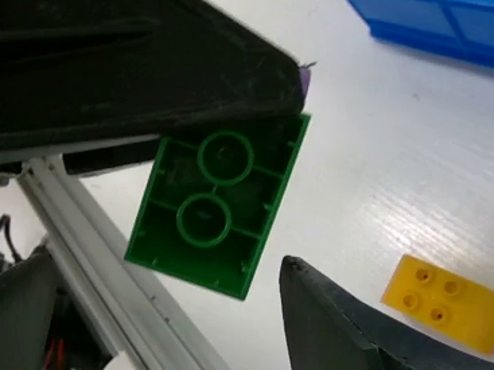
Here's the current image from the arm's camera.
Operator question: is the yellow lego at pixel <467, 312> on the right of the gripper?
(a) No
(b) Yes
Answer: (b) Yes
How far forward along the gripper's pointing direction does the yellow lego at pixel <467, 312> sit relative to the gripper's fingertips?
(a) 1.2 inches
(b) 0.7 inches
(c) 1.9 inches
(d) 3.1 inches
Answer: (c) 1.9 inches
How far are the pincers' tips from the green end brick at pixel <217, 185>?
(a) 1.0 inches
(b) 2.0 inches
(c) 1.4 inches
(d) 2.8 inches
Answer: (c) 1.4 inches
